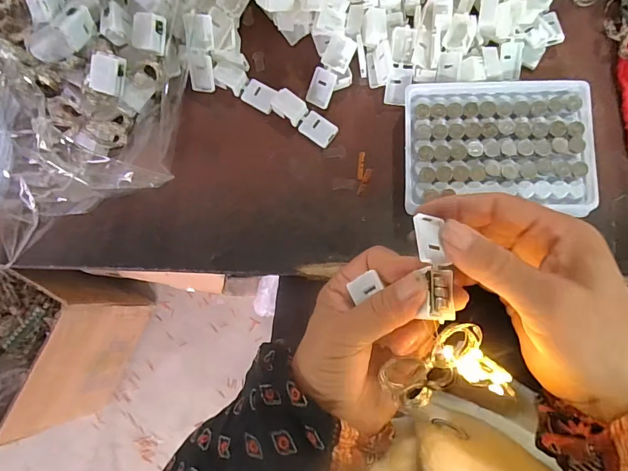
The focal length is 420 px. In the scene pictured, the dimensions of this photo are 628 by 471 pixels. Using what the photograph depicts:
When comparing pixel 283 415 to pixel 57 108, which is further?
pixel 57 108

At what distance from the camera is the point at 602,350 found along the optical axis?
0.173 metres

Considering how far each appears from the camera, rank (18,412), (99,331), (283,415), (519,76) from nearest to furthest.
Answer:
(283,415) → (519,76) → (18,412) → (99,331)

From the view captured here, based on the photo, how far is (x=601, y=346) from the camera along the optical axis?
173 mm

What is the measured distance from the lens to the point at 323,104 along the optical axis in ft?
1.093

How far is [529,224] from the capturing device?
0.696 feet

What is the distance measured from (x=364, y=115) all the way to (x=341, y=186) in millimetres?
60

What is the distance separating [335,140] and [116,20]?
17.9cm

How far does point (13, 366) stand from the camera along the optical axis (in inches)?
34.67

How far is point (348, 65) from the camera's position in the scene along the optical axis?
32.6cm

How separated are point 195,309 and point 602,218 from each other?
0.946 m

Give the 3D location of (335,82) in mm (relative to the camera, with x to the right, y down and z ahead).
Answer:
(17, -118, 326)

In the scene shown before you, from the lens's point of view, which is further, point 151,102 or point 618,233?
point 151,102

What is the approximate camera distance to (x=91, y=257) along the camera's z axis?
0.346 m

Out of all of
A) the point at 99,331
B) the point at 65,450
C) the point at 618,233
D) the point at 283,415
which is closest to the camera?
the point at 283,415

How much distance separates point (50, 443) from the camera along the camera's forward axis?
3.492 ft

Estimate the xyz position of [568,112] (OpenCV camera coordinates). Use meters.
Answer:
(0.181, -0.088, 0.289)

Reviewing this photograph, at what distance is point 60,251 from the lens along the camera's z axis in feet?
1.153

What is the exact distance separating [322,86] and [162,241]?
17.4 centimetres

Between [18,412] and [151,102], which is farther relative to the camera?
[18,412]

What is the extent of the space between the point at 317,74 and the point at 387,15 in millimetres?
70

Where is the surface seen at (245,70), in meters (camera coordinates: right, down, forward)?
(-0.055, -0.133, 0.346)

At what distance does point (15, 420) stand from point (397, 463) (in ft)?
2.619
